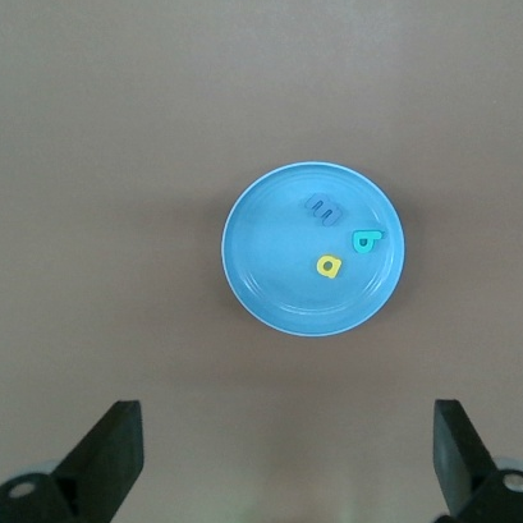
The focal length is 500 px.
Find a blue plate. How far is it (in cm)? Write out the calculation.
Position in the image: (312, 249)
Opposite edges: (221, 249), (403, 249)
Span in the image = 403 - 221 = 182 px
Actual span ~ 19.6 cm
Depth = focal length * actual span / span in the image = 500 * 19.6 / 182 = 53.8 cm
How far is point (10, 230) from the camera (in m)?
0.549
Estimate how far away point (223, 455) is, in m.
0.624
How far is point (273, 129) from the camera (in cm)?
53.0
